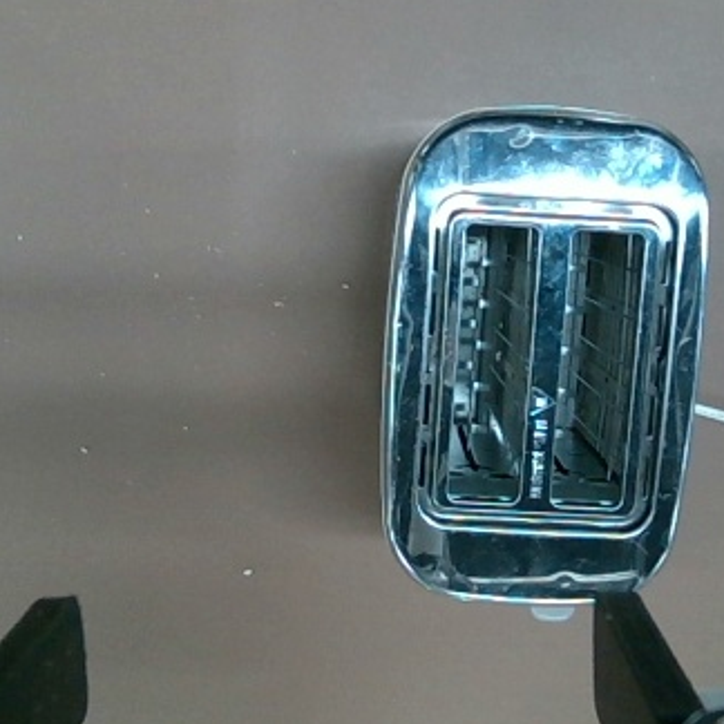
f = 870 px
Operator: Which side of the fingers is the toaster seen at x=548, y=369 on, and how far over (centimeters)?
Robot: 8.7 cm to the right
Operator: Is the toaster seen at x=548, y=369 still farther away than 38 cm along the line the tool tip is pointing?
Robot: no
